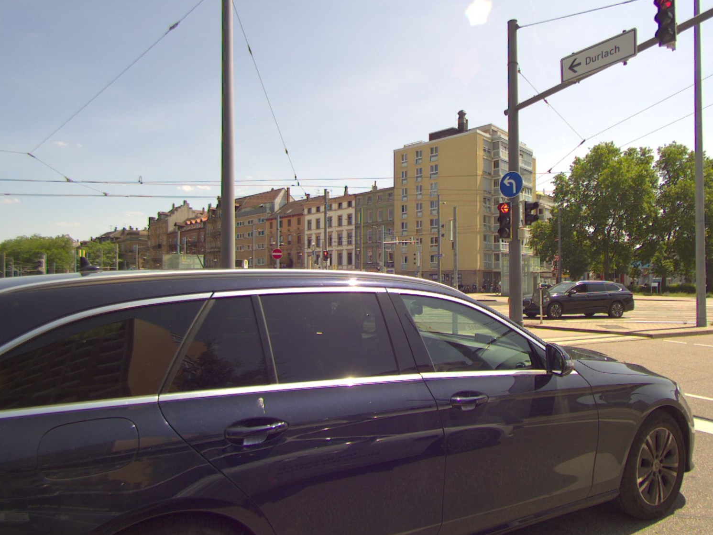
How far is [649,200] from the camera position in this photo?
195ft

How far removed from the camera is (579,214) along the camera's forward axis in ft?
205

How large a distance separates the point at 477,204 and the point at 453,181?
5.04 meters

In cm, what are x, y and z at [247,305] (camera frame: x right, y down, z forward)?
(-46, 15, 199)

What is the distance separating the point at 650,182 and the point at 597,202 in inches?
321

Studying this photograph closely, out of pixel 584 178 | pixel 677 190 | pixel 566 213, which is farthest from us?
pixel 584 178

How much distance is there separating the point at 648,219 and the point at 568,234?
31.7ft

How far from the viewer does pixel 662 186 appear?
60.0m

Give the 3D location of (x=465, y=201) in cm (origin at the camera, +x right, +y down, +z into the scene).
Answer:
(1599, -931, 6900)

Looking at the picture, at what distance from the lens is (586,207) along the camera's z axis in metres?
71.0

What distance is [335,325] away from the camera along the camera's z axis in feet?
9.98

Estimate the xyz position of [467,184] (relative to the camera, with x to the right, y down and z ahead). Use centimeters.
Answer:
(1634, -1162, 6870)

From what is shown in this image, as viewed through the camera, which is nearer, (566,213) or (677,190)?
(677,190)

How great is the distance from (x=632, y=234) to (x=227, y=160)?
64.4 metres

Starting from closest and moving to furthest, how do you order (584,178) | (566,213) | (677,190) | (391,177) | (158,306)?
(158,306) → (677,190) → (566,213) → (584,178) → (391,177)

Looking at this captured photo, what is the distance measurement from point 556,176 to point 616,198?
1248cm

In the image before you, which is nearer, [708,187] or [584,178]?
[708,187]

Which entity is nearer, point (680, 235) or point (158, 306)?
point (158, 306)

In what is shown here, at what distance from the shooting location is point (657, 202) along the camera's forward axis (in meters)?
60.0

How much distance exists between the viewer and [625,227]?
60.7 metres

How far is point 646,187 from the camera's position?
5911 cm

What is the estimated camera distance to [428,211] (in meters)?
73.7

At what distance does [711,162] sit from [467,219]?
3751cm
